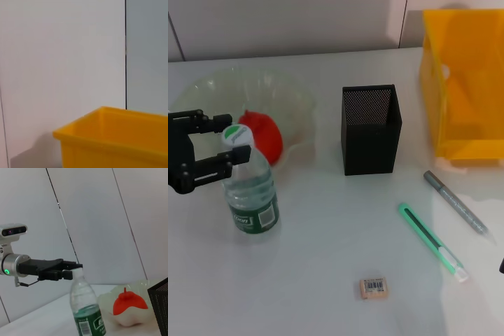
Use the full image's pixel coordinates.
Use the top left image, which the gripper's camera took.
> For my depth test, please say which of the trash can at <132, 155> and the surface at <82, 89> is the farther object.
Measured from the camera, the farther of the trash can at <132, 155> and the surface at <82, 89> is the surface at <82, 89>.
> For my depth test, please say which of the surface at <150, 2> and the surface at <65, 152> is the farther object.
Measured from the camera, the farther of the surface at <150, 2> and the surface at <65, 152> is the surface at <150, 2>.
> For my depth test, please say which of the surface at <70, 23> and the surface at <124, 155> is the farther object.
Measured from the camera, the farther of the surface at <70, 23> and the surface at <124, 155> is the surface at <70, 23>.
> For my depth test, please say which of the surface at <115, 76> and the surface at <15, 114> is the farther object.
Measured from the camera, the farther of the surface at <115, 76> and the surface at <15, 114> is the surface at <115, 76>.
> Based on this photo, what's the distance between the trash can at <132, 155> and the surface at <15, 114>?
The straight-line distance between the trash can at <132, 155> and the surface at <15, 114> is 20.7 cm.
